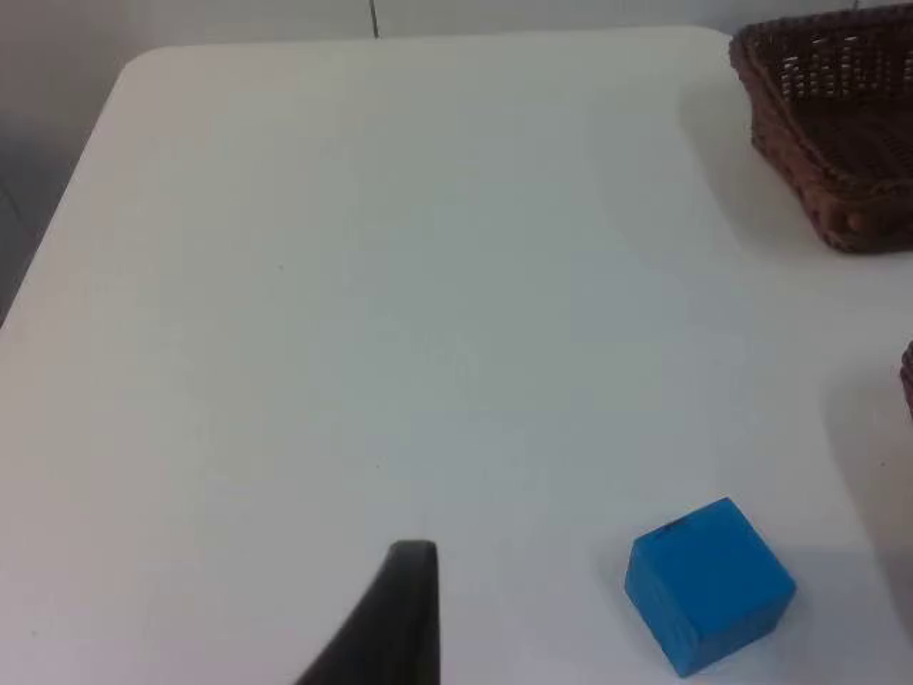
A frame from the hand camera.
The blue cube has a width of 3 inches.
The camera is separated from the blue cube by 15 inches.
